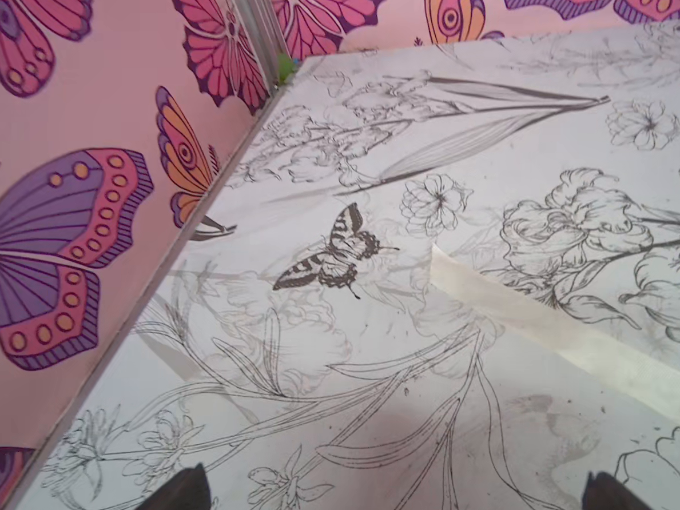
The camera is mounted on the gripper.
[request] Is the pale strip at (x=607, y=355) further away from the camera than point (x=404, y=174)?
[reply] No.
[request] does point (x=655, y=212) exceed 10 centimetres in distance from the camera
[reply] Yes.
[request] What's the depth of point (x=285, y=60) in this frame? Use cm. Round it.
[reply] 55 centimetres from the camera.
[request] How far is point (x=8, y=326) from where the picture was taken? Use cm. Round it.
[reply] Somewhere near 30 centimetres.
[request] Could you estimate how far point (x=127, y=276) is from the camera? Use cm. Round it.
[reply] Approximately 38 centimetres.
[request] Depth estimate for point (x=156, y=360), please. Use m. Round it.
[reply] Approximately 0.27 metres.
